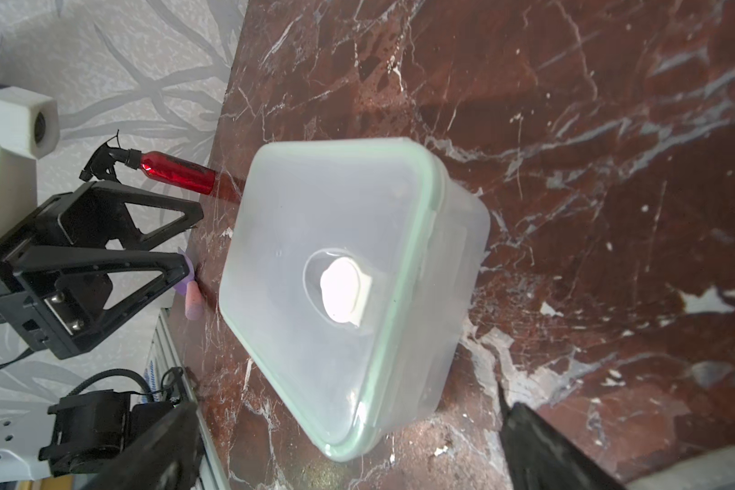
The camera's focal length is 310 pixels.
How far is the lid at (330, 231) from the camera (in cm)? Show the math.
Real span: about 13.7 cm
Endpoints: (282, 399), (358, 139)
Span in the image = sqrt((358 - 282)^2 + (399 - 139)^2) = 271 px
Depth = focal length * real span / span in the image = 310 * 13.7 / 271 = 15.7 cm
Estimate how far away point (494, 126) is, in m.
0.185
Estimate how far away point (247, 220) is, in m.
0.246
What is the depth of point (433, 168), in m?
0.125
